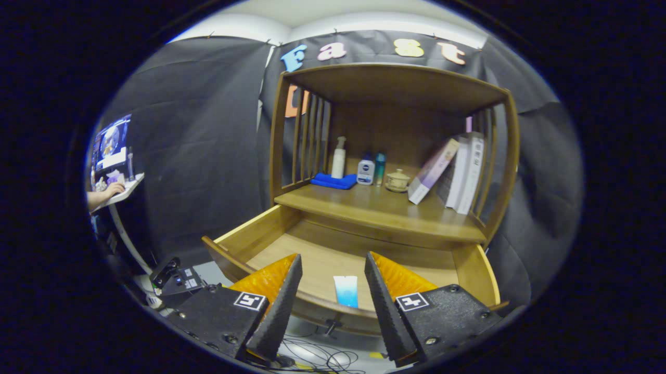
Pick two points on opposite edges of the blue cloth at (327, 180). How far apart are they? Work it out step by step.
Physical size: about 15.7 cm
Edges: (311, 180), (356, 182)
Apparent size = sqrt((356 - 311)^2 + (182 - 180)^2) = 45 px
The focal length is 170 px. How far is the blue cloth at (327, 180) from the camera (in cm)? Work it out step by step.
Depth = focal length * physical size / apparent size = 170 * 15.7 / 45 = 59.3 cm
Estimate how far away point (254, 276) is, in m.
0.094
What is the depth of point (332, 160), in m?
0.690
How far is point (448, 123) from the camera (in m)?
0.473
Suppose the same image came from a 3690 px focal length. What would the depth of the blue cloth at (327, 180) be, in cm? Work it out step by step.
Depth = focal length * physical size / apparent size = 3690 * 15.7 / 45 = 1287.4 cm
